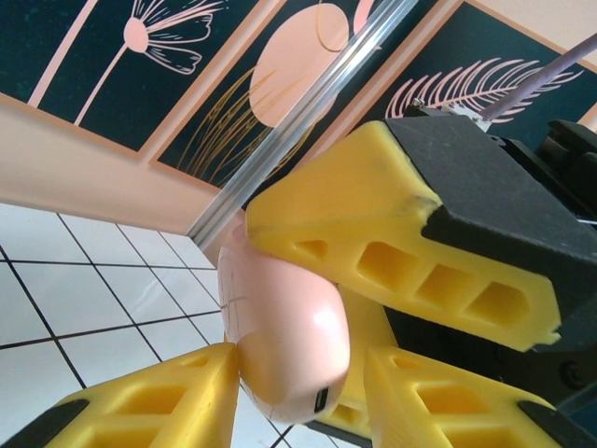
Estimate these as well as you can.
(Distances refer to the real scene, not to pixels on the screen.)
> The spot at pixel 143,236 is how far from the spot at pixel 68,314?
261mm.
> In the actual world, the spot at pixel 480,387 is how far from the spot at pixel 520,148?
72mm.
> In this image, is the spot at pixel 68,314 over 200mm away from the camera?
Yes.
